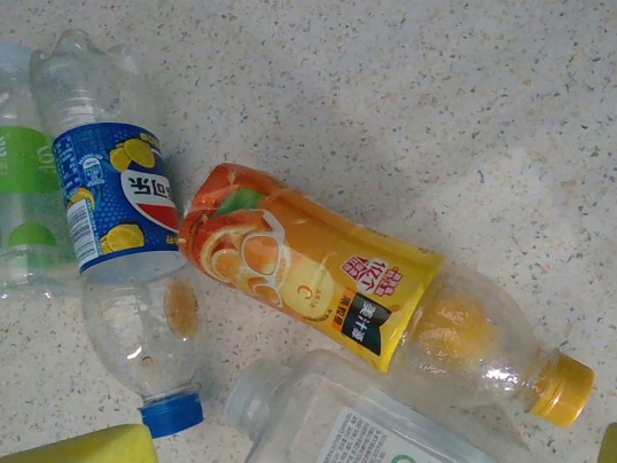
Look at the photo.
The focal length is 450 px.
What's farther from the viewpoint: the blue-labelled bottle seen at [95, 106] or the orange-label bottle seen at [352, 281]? blue-labelled bottle
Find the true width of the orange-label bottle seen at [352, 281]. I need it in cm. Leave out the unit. 5.3
